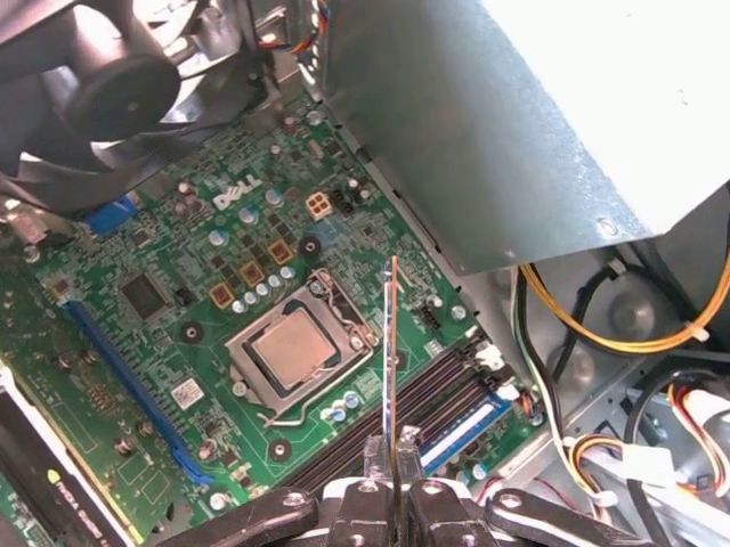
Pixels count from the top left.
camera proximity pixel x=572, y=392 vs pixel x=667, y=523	Pixel x=667, y=523
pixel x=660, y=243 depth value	9.8 inches
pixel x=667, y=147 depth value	4.4 inches
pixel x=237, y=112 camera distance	7.3 inches
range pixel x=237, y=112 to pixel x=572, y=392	9.2 inches
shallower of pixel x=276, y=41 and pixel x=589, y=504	Pixel x=276, y=41
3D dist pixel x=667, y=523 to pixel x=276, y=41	10.8 inches
